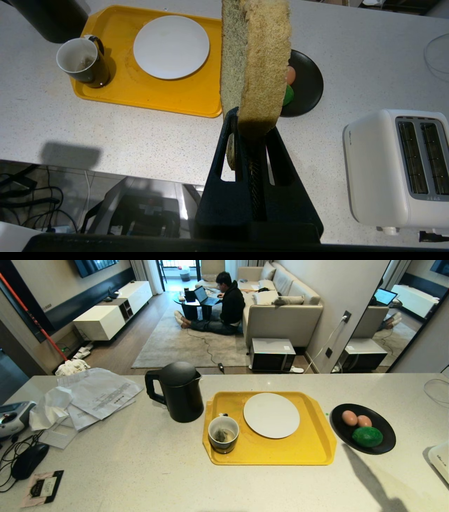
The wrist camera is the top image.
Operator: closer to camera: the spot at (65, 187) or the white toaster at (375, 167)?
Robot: white toaster at (375, 167)
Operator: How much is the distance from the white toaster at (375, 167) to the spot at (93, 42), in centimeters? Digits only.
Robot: 67
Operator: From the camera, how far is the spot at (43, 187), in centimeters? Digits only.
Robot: 130
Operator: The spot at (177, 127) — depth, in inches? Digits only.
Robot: 22
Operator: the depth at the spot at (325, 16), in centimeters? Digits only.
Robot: 70
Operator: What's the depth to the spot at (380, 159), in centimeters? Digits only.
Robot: 43
